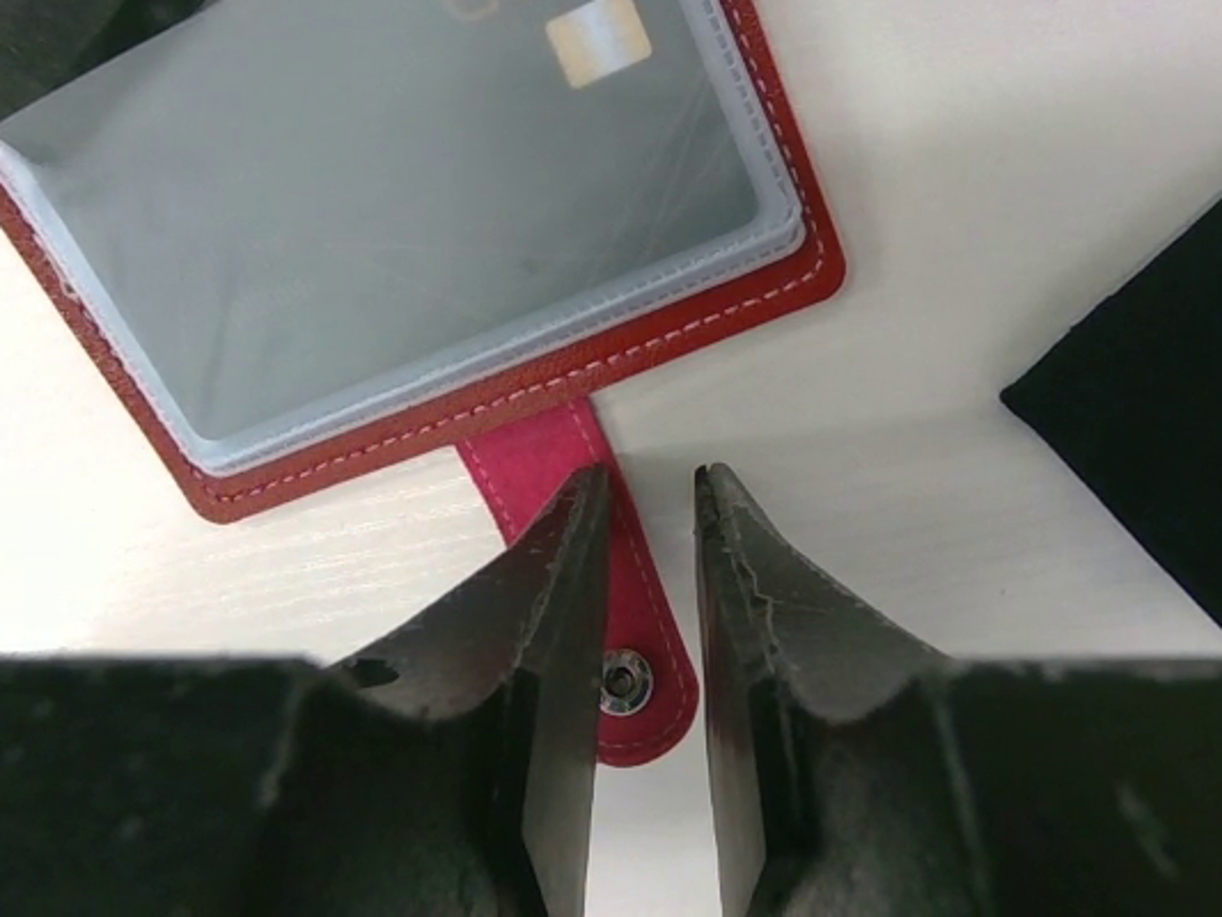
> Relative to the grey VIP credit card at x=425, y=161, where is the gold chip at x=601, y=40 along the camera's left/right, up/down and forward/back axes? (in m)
right by 0.022, then up by 0.013, then back by 0.005
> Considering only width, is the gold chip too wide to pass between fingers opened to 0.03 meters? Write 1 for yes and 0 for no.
0
